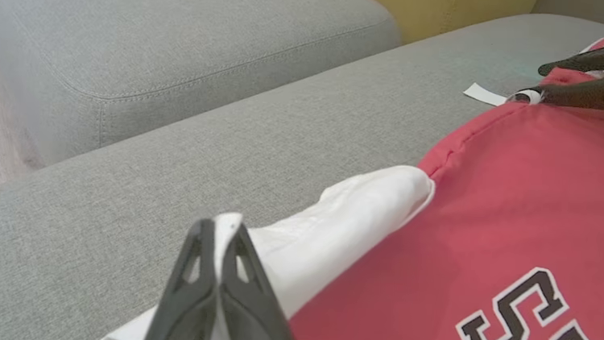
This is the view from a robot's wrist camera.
From this vantage point, how far off is the surface at x=173, y=242?
(1) 205 millimeters
(2) 119 millimeters

(1) 205 millimeters

From this vantage point, how far off is the surface at x=447, y=68?
(1) 1376 millimeters
(2) 766 millimeters
(3) 426 millimeters

(3) 426 millimeters

From this vantage point, how far off is the surface at x=266, y=31?
(1) 540 millimeters
(2) 2566 millimeters
(3) 1177 millimeters

(1) 540 millimeters

From this vantage point, how far off is the surface at x=247, y=81?
(1) 872 millimeters
(2) 500 millimeters

(2) 500 millimeters

